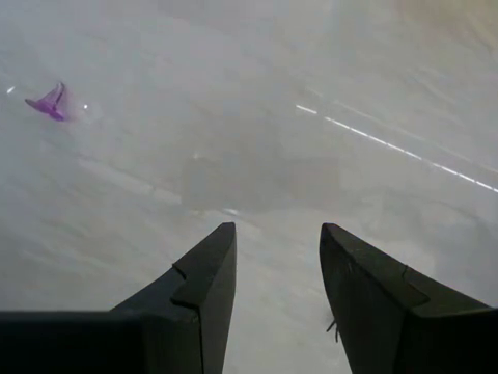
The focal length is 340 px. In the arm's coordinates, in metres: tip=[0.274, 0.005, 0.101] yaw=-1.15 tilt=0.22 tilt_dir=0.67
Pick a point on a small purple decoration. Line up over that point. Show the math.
Small purple decoration: at (50, 104)
Spot straight below the gripper: (282, 191)
Error right in the picture ≈ -0.145 m
Error up in the picture ≈ 0.054 m
Picture right, in the arm's axes = (cos(yaw), sin(yaw)) = (cos(-1.15), sin(-1.15)) = (0.408, -0.913)
Picture up, in the arm's axes = (-sin(yaw), cos(yaw)) = (0.913, 0.408)
Move = error right × picture right + error up × picture up = -0.145 × (0.408, -0.913) + 0.054 × (0.913, 0.408) = (-0.010, 0.154) m
New position = tip + move = (0.274, 0.005) + (-0.010, 0.154) = (0.264, 0.159) m
Distance to move = √((-0.010)² + 0.154²) = 0.154 m
Already lined up (within 0.02 m)? 0.154 ≥ 0.02, so no
